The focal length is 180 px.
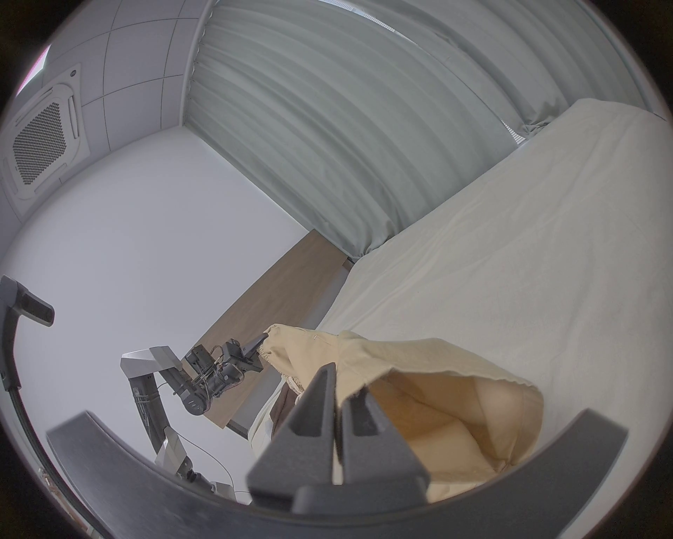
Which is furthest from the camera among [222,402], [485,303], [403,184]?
[403,184]

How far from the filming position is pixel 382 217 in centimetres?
120.9

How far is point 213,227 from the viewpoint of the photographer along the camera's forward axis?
1182mm

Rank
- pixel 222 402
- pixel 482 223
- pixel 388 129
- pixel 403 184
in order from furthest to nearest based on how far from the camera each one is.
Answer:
1. pixel 403 184
2. pixel 388 129
3. pixel 222 402
4. pixel 482 223

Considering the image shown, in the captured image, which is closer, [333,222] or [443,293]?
[443,293]

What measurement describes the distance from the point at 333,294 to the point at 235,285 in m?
0.702

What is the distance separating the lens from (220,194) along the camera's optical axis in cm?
131.5

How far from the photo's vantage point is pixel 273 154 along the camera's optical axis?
49.23 inches

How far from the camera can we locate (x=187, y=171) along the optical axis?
1233mm

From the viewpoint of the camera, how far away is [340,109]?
86.2 cm

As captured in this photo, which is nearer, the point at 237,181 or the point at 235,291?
the point at 235,291

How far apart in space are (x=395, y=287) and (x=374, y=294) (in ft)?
0.450

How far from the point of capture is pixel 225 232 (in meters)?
1.213

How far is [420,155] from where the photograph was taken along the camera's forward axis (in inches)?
34.25

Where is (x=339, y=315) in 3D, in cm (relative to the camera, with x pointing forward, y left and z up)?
(95.5, -1.7, -24.5)

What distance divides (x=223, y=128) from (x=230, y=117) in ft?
0.490

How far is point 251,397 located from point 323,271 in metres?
0.971

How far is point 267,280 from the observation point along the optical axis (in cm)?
116.0

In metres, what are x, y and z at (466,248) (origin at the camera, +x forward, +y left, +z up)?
(0.499, -0.416, 0.068)

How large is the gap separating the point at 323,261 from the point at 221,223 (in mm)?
853

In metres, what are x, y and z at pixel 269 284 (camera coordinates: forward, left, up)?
(1.153, 0.441, -0.096)

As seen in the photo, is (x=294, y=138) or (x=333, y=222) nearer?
(x=294, y=138)

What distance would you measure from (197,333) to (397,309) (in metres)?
1.063
